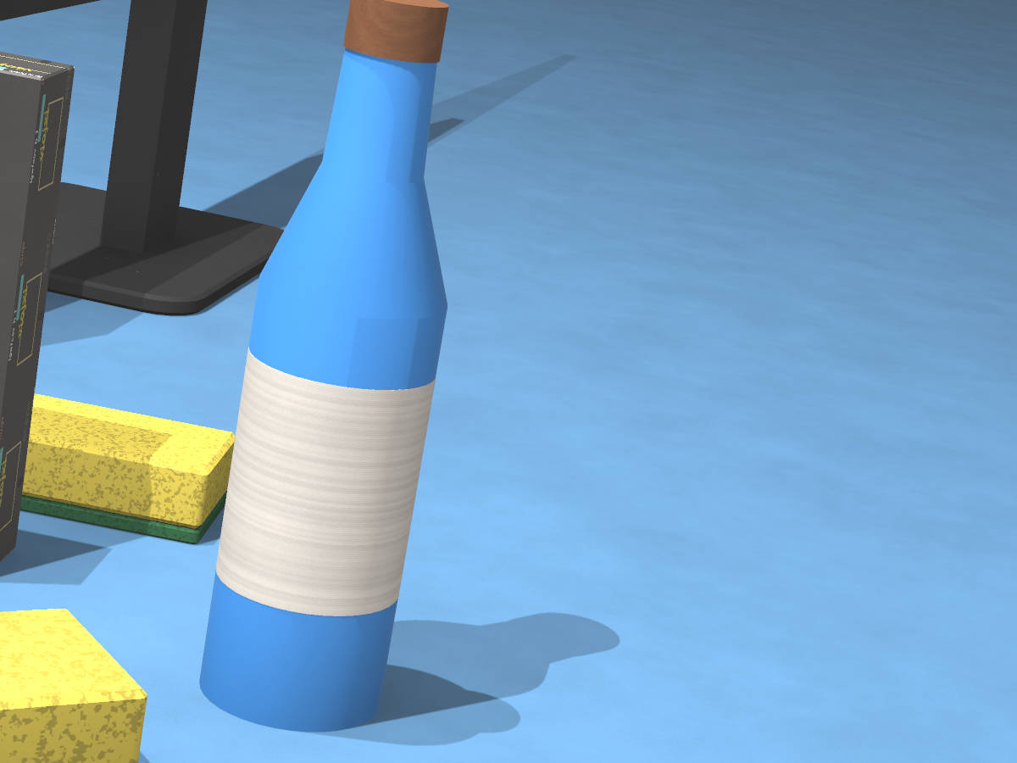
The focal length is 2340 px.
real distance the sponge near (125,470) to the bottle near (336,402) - 19.4 cm
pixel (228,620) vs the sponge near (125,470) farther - the sponge near (125,470)
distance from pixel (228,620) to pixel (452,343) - 51.7 cm
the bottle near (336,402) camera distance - 71.7 cm
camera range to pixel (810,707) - 84.0 cm
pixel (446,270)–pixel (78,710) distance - 77.6 cm
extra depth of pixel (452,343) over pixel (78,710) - 58.8 cm
